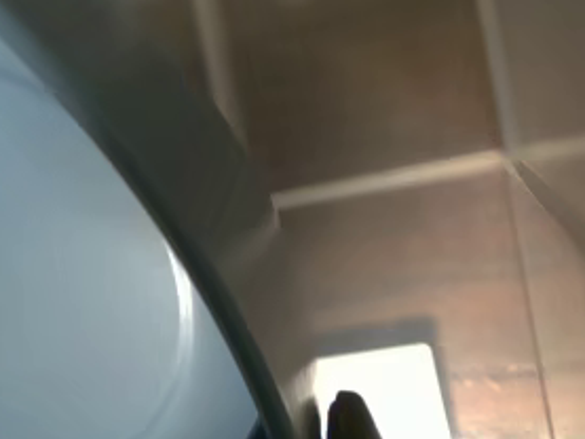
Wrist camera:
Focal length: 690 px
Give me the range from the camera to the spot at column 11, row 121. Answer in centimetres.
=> The spot at column 11, row 121 sits 12.4 centimetres from the camera.
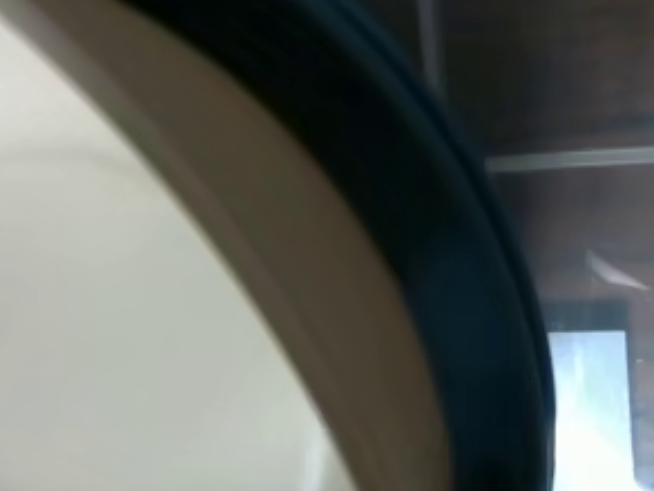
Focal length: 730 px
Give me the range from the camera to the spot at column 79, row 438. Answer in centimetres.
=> The spot at column 79, row 438 sits 14.4 centimetres from the camera.
